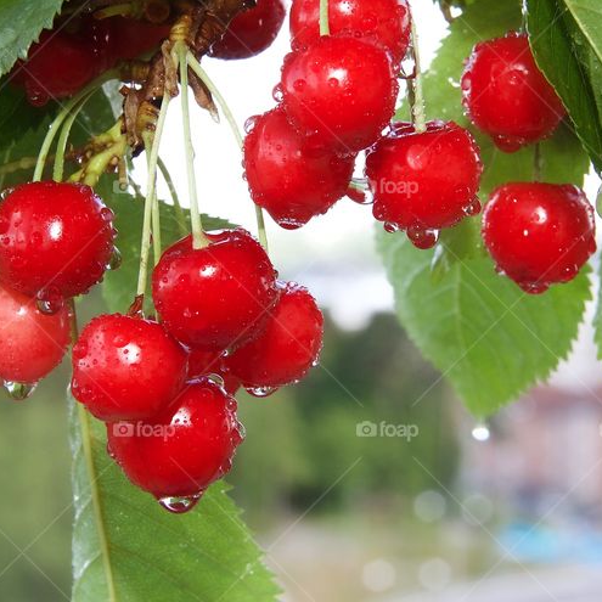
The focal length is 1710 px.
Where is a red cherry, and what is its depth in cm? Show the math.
Location: (180, 443)
Endpoints: (124, 473), (236, 412)
Apparent size = √((236 − 124)² + (473 − 412)²) = 128 px
Physical size ≈ 2.1 cm
Distance from the camera = focal length × physical size ÷ apparent size = 1710 × 2.1 ÷ 128 = 28.1 cm
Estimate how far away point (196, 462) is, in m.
0.28
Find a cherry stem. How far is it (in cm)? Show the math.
Location: (151, 200)
Endpoints: (139, 294), (163, 102)
Apparent size = √((163 − 139)² + (294 − 102)²) = 193 px
Physical size ≈ 3.1 cm
Distance from the camera = focal length × physical size ÷ apparent size = 1710 × 3.1 ÷ 193 = 27.5 cm
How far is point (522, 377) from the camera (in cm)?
38.4
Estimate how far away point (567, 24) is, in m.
0.27
